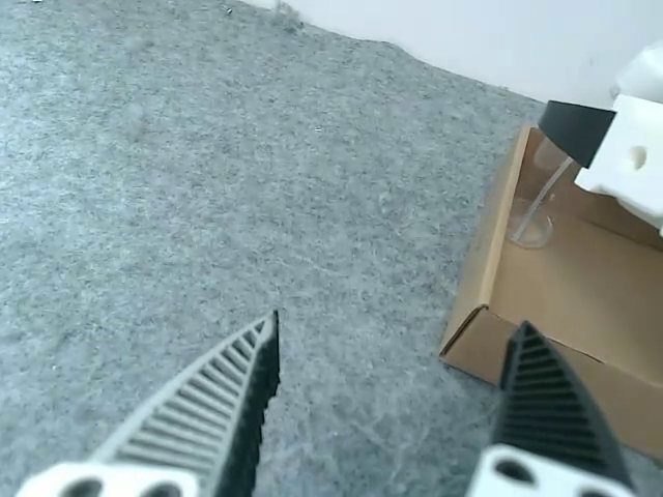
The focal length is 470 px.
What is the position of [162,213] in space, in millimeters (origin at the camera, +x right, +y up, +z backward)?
(-113, 26, -312)

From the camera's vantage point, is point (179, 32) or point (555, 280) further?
point (179, 32)

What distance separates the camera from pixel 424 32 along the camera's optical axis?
510mm

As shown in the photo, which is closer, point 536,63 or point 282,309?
point 282,309

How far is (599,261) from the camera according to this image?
34.3 centimetres

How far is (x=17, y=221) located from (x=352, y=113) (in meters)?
0.276

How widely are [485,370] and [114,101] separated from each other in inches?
13.58

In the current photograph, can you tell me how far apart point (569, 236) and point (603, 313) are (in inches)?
2.62

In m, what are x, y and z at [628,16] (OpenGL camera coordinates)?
(0.273, 0.217, -0.427)

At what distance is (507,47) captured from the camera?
1.607 ft

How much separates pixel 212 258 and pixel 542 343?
0.734 ft

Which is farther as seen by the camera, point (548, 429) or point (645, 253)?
point (645, 253)

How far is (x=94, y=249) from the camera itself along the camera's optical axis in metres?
0.286

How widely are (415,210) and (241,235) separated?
132mm

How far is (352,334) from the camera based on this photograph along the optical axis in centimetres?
27.1

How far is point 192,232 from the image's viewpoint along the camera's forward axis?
12.04 inches

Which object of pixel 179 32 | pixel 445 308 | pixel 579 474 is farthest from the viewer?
pixel 179 32

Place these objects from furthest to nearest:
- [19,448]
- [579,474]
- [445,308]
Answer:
[445,308] > [19,448] > [579,474]

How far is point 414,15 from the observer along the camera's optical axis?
49.8 centimetres

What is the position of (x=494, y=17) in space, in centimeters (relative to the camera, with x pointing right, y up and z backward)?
(16.5, 23.7, -47.3)

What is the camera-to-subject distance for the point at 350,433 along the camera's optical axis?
0.233 meters

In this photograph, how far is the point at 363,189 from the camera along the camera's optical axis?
359 millimetres

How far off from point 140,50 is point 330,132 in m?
0.198
